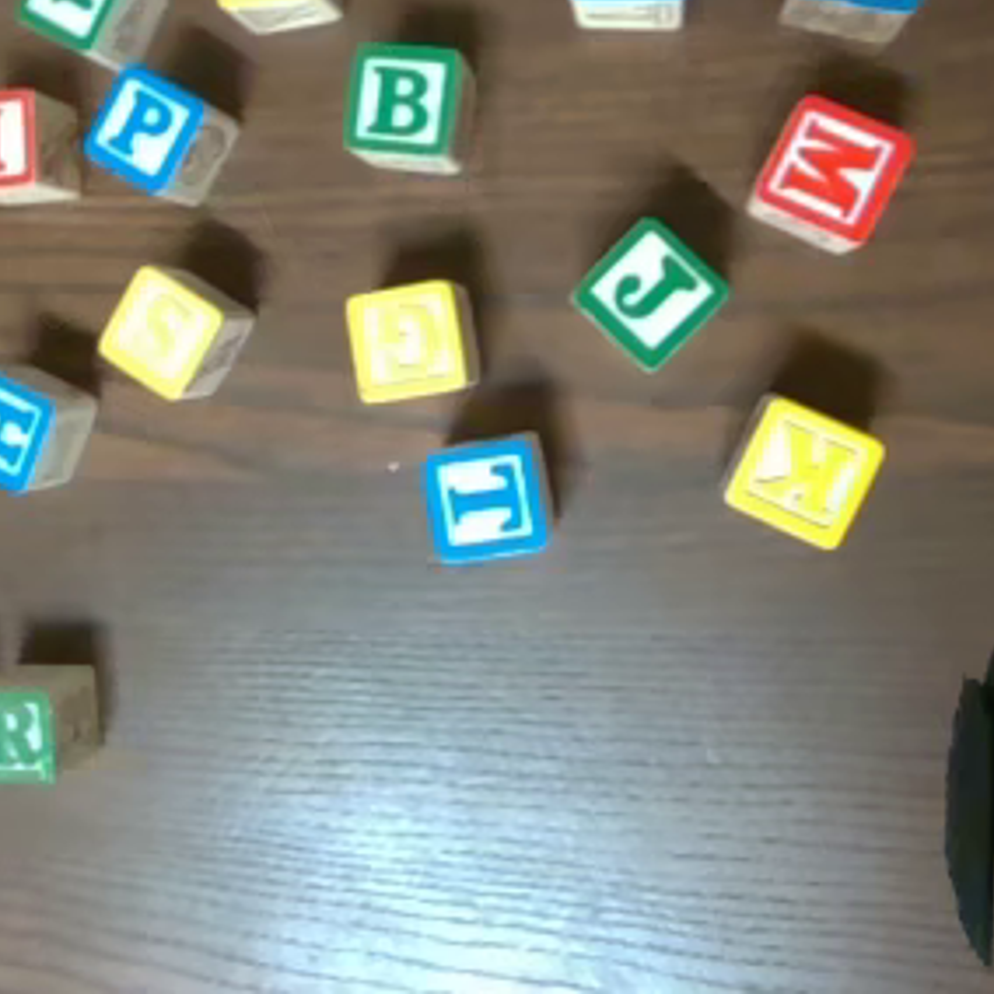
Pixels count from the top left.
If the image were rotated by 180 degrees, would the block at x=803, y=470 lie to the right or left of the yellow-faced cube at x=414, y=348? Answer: left
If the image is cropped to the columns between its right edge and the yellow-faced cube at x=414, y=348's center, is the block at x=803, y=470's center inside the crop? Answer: yes
